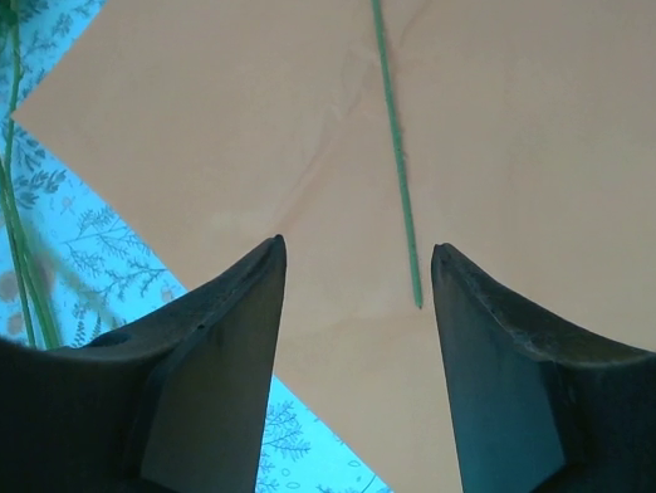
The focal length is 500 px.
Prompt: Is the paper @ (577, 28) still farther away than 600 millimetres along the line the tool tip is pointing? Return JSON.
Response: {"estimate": false}

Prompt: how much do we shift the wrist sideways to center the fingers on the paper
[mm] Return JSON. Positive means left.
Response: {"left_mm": -154}

